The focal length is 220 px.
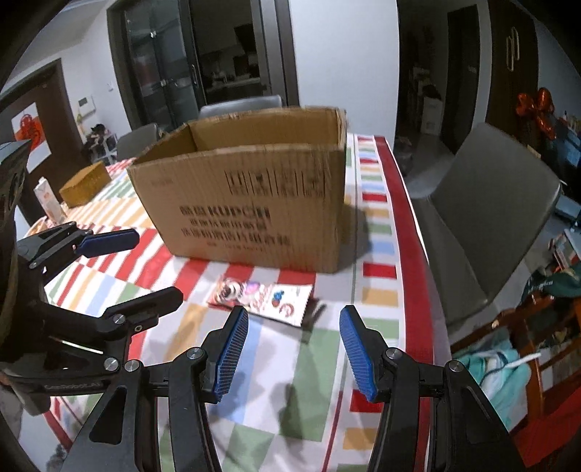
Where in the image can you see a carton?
(47, 200)

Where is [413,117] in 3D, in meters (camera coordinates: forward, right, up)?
(2.698, 1.878, 2.081)

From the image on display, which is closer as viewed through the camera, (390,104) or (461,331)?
(461,331)

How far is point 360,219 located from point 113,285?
1.309 ft

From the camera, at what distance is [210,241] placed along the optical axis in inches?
9.71

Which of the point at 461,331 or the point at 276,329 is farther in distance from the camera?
the point at 461,331

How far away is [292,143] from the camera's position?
28.0 centimetres

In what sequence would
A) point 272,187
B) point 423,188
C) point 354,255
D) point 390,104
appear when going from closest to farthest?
point 272,187 < point 354,255 < point 390,104 < point 423,188

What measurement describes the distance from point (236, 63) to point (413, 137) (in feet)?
9.800

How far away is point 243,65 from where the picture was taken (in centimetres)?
264.8

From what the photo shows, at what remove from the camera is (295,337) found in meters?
0.206

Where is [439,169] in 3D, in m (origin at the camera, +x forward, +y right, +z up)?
(1.870, 1.528, 0.847)

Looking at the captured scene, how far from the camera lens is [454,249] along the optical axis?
56.3 cm

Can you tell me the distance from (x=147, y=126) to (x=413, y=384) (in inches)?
44.39

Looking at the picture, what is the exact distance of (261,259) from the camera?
25.4 cm

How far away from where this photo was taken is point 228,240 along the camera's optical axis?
9.36 inches

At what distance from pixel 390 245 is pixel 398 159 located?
168.8 centimetres

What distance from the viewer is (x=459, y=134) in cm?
196.4

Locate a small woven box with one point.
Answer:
(85, 183)
